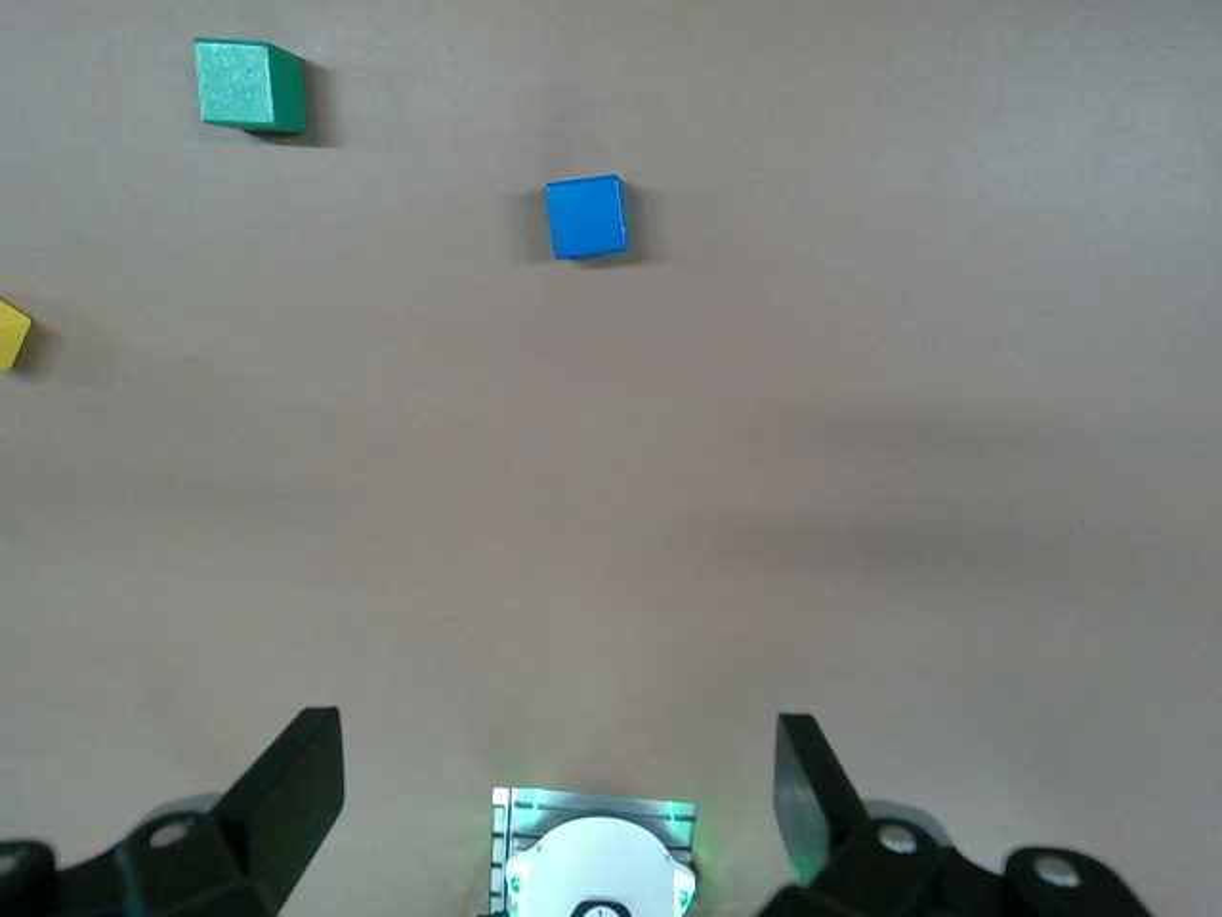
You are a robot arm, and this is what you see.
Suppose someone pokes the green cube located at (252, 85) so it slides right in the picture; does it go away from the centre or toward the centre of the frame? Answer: toward the centre
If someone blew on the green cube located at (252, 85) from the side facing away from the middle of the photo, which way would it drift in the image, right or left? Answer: right
